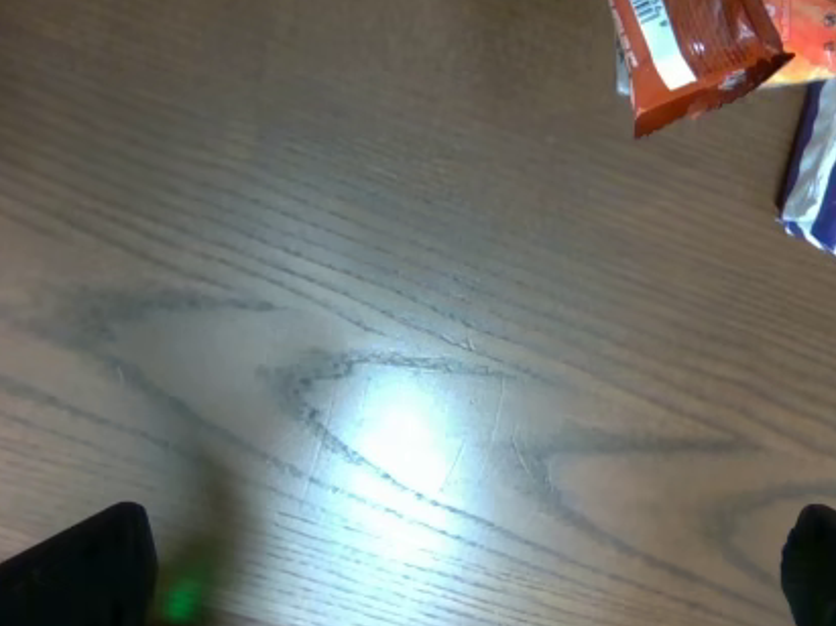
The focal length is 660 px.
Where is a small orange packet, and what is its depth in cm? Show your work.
Position in the image: (702, 51)
Opposite edges: (619, 38), (764, 7)
Size in pixels = sqrt((764 - 619)^2 + (38 - 7)^2) = 148 px
Physical size ≈ 4.3 cm
Distance from the camera = focal length * physical size / size in pixels = 660 * 4.3 / 148 = 19.2 cm
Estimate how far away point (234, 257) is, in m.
0.270
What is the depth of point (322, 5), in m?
0.241
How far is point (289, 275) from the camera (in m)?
0.273
